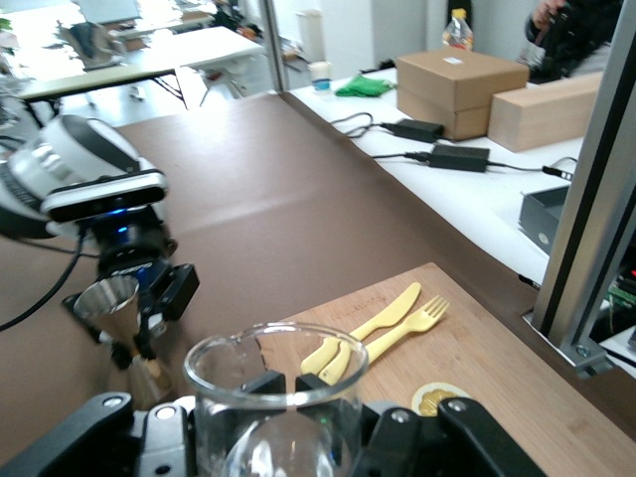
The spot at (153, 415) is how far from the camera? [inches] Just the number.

4.4

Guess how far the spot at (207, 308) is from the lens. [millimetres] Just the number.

503

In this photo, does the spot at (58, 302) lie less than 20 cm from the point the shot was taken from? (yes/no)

No.

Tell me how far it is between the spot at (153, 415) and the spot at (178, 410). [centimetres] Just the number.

0.8

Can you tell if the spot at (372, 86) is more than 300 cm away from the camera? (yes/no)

No.

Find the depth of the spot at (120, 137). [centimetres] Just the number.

46.2

